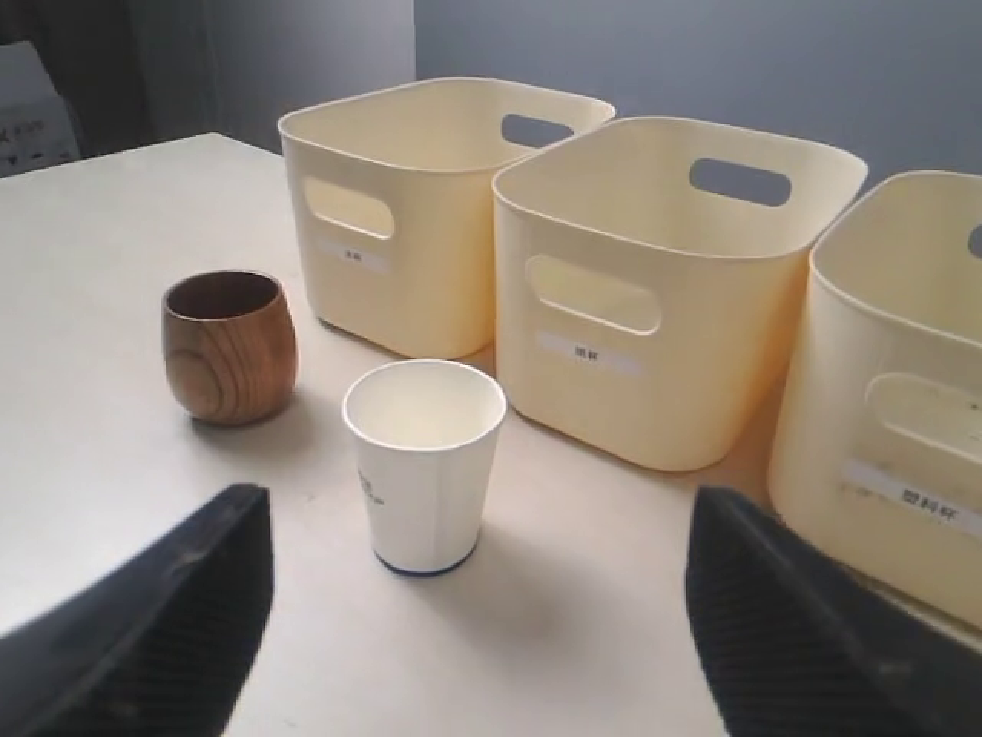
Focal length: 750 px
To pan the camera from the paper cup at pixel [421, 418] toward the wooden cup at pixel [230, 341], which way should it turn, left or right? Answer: left
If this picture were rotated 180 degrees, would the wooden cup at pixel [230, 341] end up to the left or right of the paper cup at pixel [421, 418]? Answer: right
